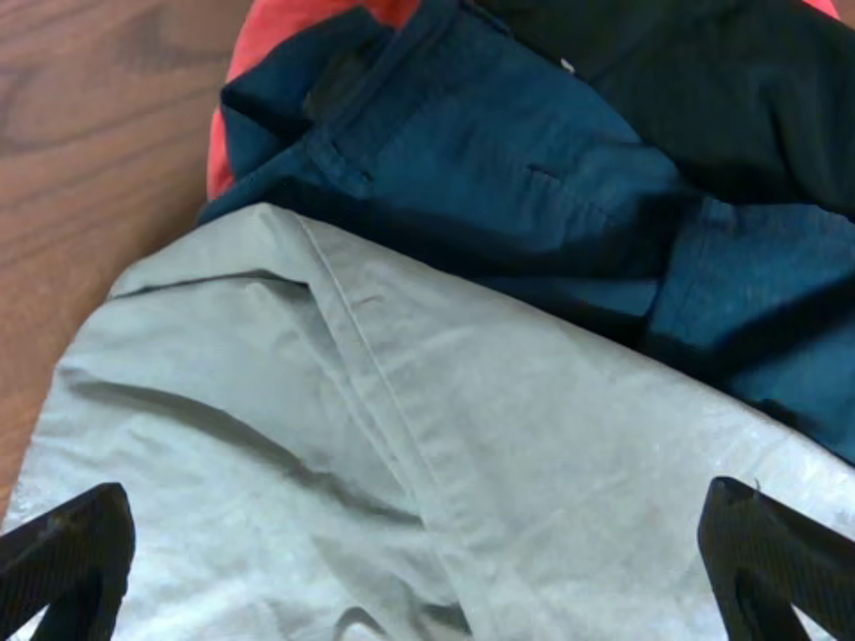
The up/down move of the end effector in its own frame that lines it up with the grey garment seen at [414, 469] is 74 millimetres down.
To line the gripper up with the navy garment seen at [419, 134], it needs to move 2 millimetres right.
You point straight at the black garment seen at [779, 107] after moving 204 millimetres right and 45 millimetres up.
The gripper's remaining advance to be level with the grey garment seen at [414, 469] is 107 millimetres.
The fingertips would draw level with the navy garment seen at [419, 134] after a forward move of 207 millimetres.
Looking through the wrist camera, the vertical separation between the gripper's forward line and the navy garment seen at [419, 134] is 37 millimetres up.
